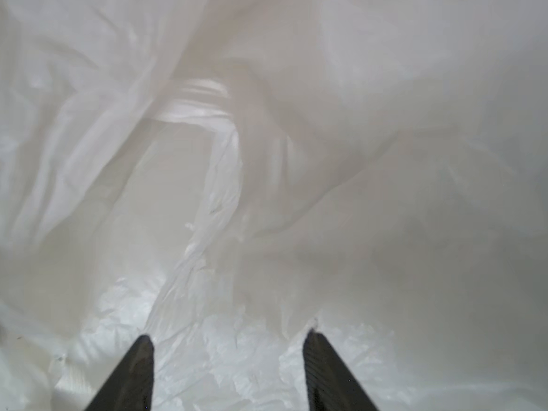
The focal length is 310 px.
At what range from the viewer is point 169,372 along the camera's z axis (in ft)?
0.533

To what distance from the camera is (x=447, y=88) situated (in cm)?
13.4

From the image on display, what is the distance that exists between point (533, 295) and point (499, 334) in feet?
0.059

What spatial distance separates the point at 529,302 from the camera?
132mm

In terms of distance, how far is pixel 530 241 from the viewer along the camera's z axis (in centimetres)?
13.1

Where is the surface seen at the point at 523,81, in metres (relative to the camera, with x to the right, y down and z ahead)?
(0.092, -0.045, 0.128)

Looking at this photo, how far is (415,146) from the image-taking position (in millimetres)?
138

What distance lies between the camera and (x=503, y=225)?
13.3cm

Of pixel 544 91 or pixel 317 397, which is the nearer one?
pixel 317 397

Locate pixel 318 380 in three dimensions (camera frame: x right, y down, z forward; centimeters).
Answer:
(1.1, 4.2, 8.9)

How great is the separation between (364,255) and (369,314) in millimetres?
23

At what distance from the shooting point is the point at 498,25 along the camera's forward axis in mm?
129

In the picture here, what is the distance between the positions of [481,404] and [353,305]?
5.3 centimetres

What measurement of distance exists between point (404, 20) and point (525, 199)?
0.080 meters

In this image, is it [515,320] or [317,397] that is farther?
[515,320]

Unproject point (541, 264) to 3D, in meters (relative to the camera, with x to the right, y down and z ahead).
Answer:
(0.095, 0.019, 0.131)

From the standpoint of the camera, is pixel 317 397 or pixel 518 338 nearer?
pixel 317 397

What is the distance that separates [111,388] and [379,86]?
0.138m

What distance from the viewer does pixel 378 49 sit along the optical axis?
0.139 metres

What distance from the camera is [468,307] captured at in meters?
0.137

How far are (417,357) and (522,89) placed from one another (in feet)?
0.345
